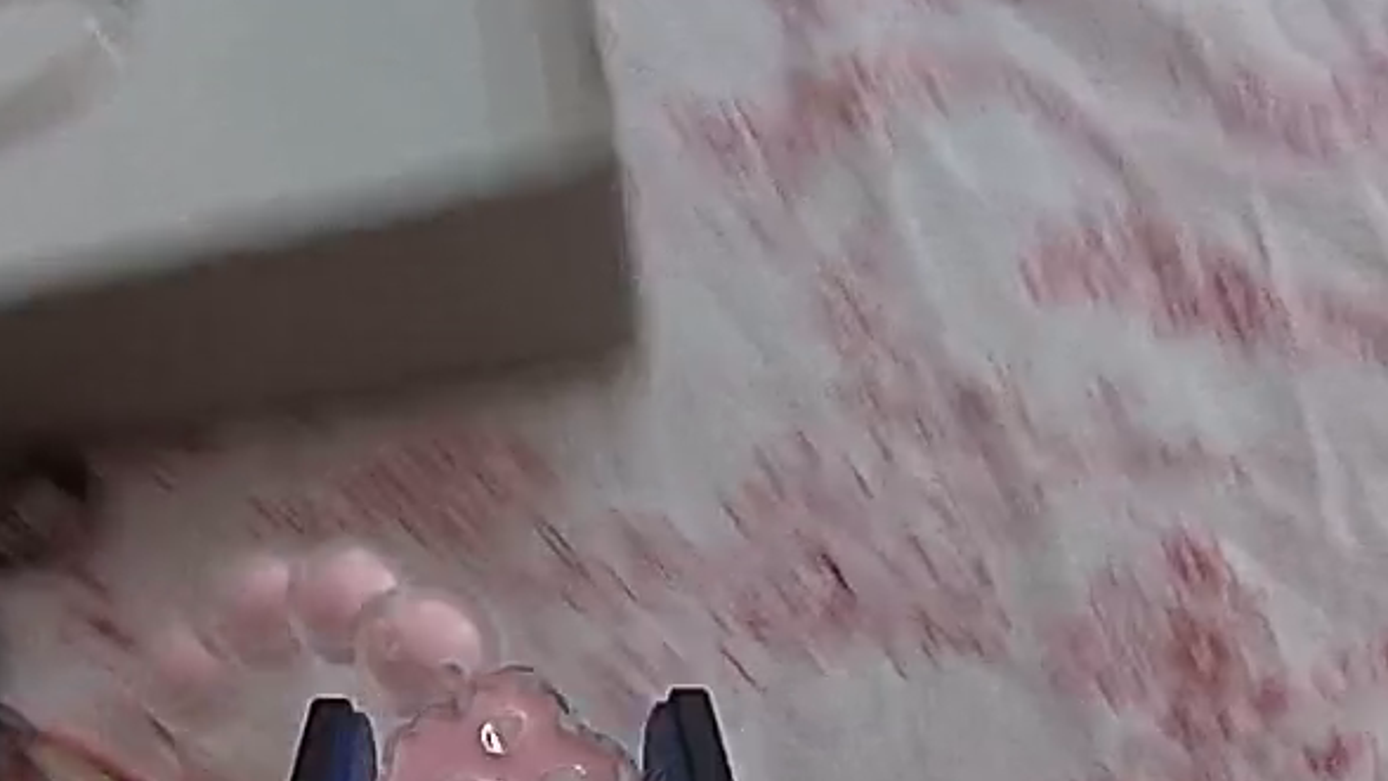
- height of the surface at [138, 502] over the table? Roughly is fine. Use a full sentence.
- Measured up from the table, the surface at [138, 502] is at 0 inches.
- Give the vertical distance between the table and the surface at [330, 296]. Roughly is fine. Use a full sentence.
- Measured up from the table, the surface at [330, 296] is at 1 inch.
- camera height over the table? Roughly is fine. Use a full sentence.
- The lens's height over the table is 6 inches.
